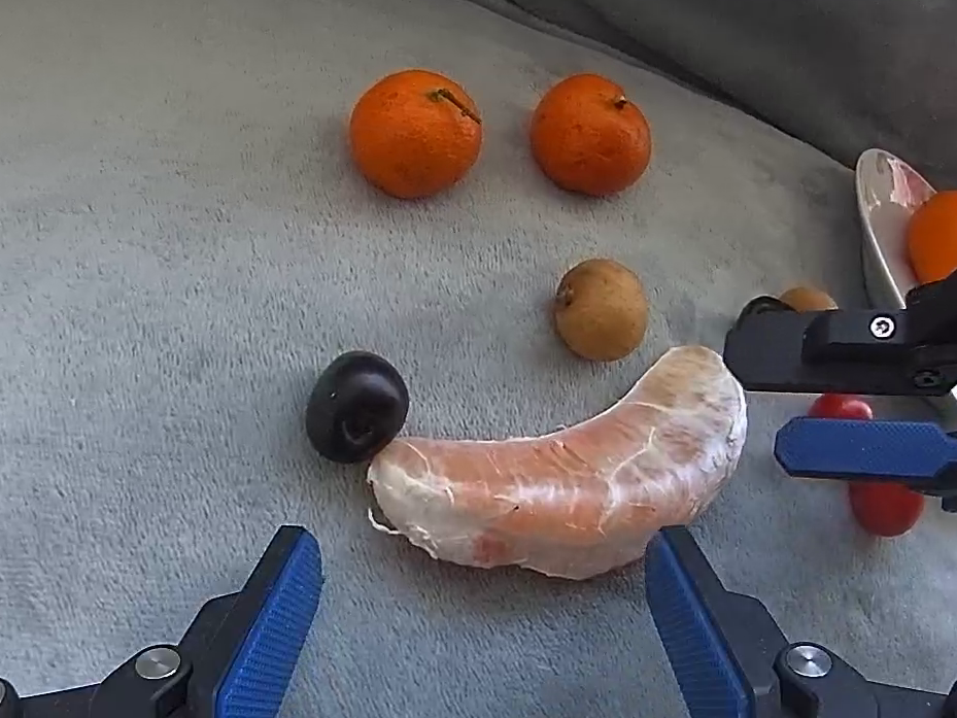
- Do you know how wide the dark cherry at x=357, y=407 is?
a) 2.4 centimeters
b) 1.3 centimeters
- a) 2.4 centimeters
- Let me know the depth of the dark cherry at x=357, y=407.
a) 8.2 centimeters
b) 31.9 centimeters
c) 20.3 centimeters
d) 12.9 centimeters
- d) 12.9 centimeters
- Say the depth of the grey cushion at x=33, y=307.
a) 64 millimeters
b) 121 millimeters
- b) 121 millimeters
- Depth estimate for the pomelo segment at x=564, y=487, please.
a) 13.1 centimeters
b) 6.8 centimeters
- a) 13.1 centimeters
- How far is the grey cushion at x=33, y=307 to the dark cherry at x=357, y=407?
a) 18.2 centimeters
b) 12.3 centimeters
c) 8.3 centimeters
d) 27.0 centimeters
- c) 8.3 centimeters
